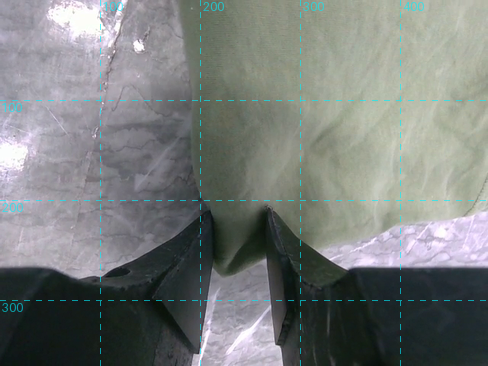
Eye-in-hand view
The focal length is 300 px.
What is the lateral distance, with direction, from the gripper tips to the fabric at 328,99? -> Right: 0.043m
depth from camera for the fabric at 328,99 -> Approximately 0.146m
